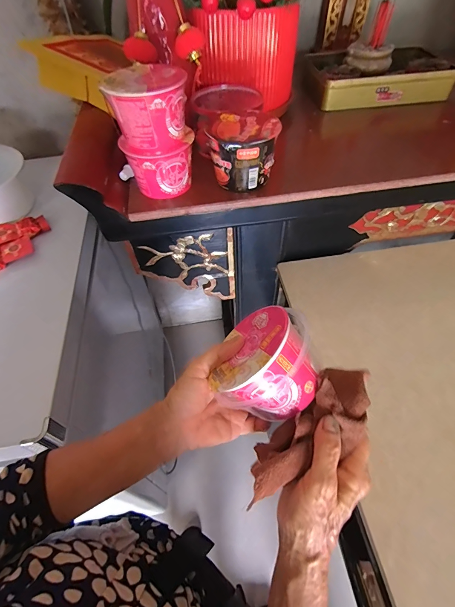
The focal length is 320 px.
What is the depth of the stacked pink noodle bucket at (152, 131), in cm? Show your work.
Edges: (138, 63), (181, 195)
True size ≈ 18.2 cm
Size in the image = √((181 - 138)² + (195 - 63)²) = 139 px
Distance = focal length · true size / size in the image = 320 · 18.2 / 139 = 41.9 cm
